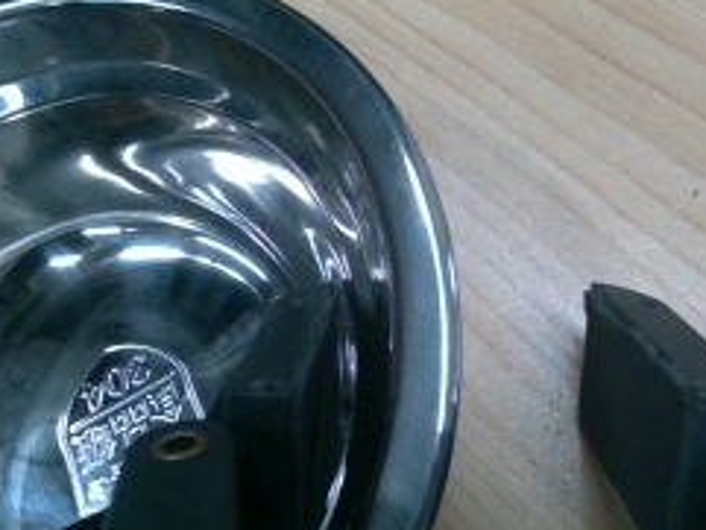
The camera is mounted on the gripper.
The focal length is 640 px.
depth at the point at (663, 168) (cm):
12.0
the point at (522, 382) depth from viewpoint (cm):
11.0
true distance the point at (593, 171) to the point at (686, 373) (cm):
6.6
